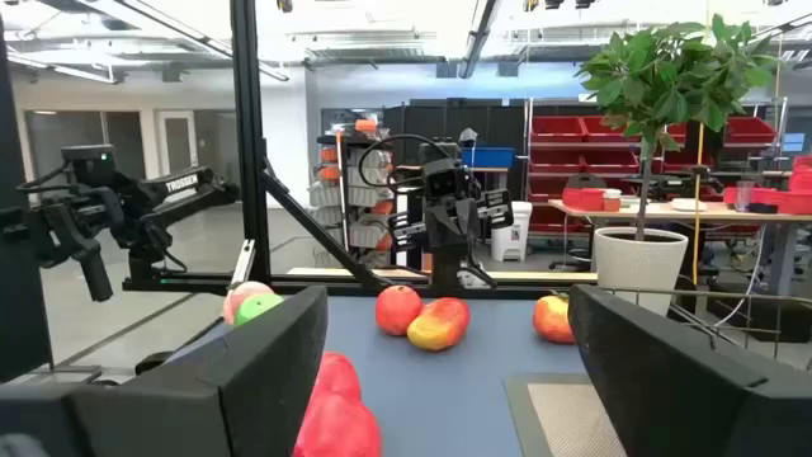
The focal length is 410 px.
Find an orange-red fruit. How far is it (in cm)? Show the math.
Position in the image: (399, 305)
Opposite edges: (382, 329), (410, 289)
Size in pixels = √((410 − 382)² + (329 − 289)²) = 49 px
True size ≈ 7.3 cm
Depth = focal length × true size / size in pixels = 410 × 7.3 / 49 = 61.1 cm
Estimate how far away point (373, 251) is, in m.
2.985
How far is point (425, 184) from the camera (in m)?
0.593
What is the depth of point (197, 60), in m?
4.971
